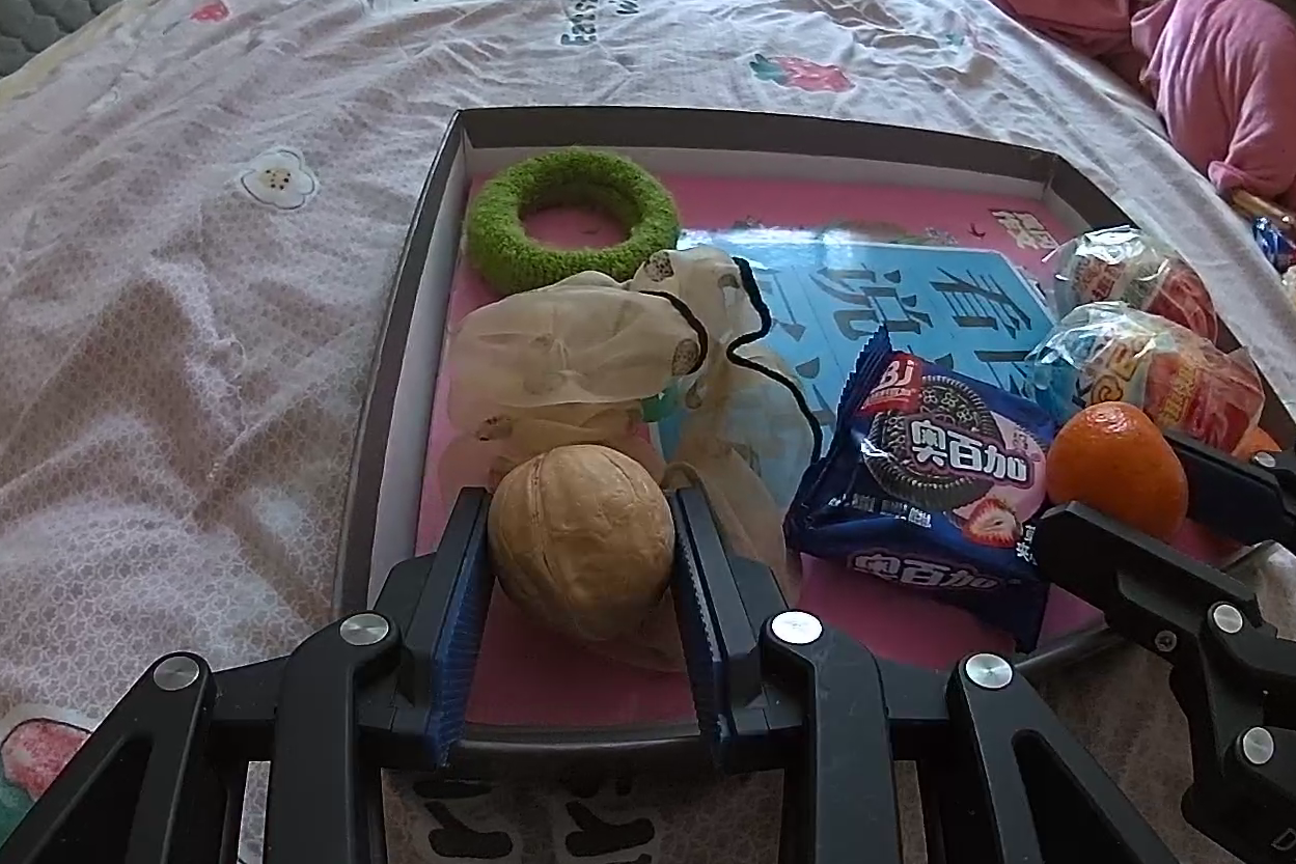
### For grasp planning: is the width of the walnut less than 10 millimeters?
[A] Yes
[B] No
[B]

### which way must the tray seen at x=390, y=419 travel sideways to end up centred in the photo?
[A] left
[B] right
[B]

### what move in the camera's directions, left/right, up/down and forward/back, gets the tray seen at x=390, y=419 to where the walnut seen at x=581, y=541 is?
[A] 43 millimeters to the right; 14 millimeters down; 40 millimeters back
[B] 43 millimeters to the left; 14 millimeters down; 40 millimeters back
[A]

